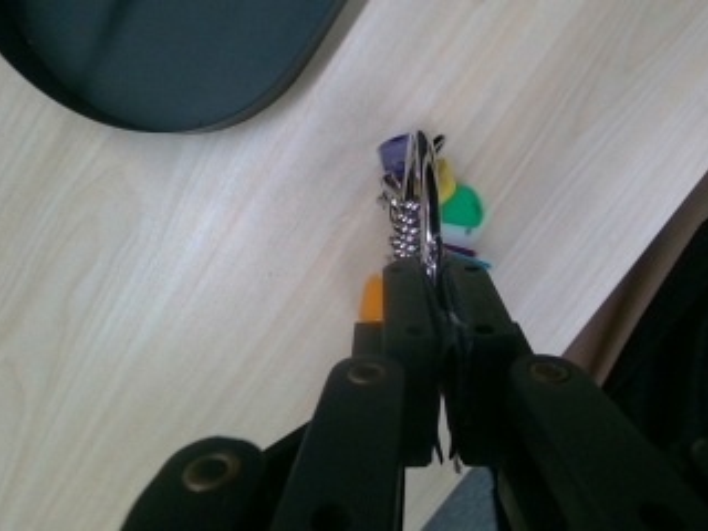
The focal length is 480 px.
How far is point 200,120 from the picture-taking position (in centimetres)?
24.2

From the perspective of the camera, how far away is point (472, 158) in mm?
244

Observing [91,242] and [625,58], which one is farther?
[91,242]

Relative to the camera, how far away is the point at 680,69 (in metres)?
0.233

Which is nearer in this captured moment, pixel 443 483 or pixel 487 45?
pixel 487 45

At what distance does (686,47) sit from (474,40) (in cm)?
10.9

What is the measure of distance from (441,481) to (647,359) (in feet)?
0.551

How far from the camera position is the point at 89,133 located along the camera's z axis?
0.244 meters

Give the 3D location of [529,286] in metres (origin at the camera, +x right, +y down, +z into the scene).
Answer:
(0.098, 0.012, 0.260)

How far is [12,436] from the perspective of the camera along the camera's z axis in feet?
0.927

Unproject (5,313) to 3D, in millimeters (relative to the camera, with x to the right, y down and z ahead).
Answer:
(-184, 25, 266)

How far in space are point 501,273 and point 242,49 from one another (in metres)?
0.174

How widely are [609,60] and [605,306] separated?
0.535 feet

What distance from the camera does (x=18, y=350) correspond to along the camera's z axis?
27.0cm

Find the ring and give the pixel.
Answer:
(425, 204)

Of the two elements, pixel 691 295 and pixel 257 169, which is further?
pixel 691 295

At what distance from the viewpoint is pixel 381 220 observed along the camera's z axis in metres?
0.252

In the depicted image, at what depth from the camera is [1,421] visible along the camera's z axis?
280 mm
